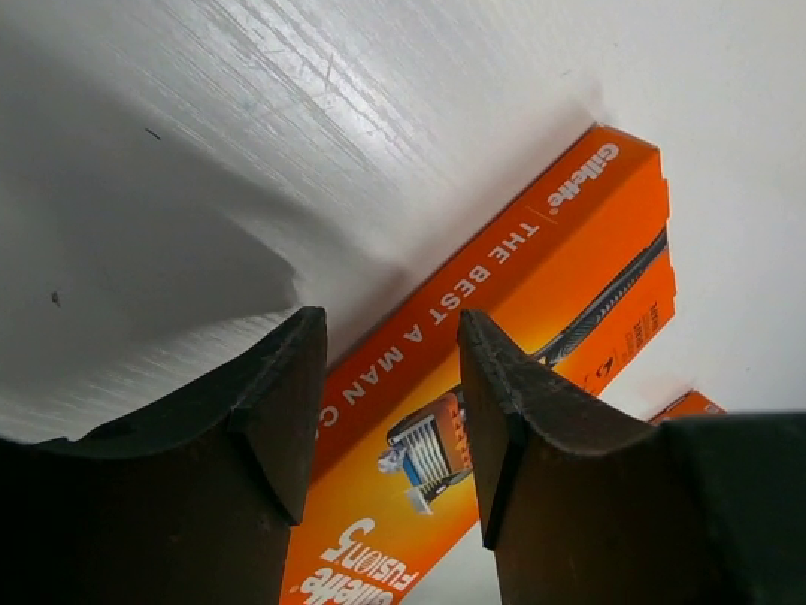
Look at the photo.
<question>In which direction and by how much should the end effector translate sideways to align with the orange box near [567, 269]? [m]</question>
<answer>I'd say 0.053 m to the right.</answer>
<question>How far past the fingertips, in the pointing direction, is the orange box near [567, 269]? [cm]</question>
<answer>About 2.7 cm, forward only.</answer>
